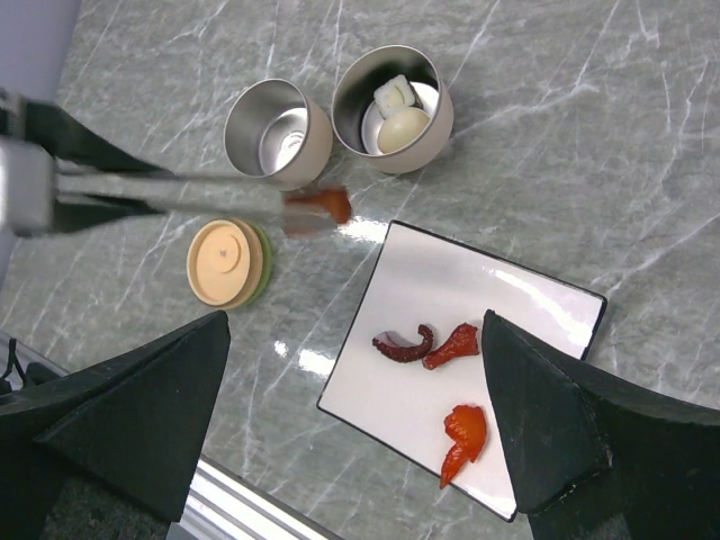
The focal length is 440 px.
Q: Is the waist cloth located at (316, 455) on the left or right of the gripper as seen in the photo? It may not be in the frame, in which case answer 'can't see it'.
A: can't see it
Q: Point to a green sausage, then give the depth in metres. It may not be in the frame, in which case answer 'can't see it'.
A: can't see it
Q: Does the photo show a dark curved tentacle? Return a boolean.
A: True
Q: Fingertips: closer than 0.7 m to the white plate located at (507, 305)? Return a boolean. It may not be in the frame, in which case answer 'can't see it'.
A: True
